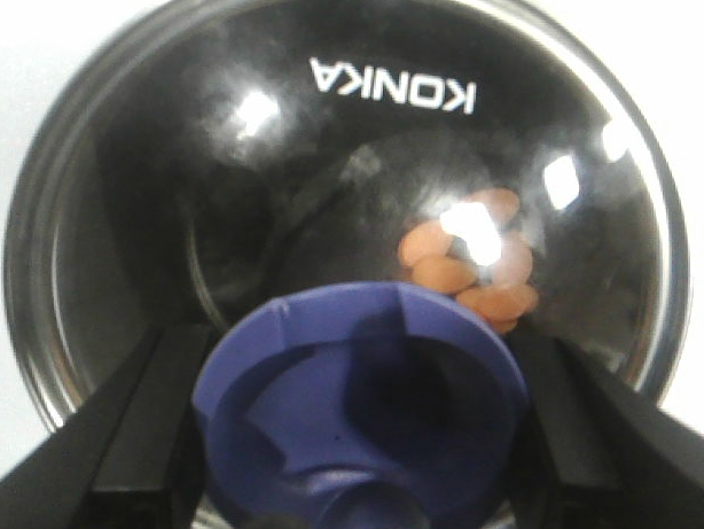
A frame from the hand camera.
Where along the depth axis is the spot at column 263, row 404, counting from the camera? No need to be exact. -> 0.09 m
In the actual world, the spot at column 257, row 351 is how far from the spot at column 575, row 481? No need to be exact. -> 0.05 m
Pick the nearer of the spot at column 263, row 57 and the spot at column 438, row 395. -> the spot at column 438, row 395
Report the depth value at the spot at column 138, row 323. No need to be exact. -> 0.18 m
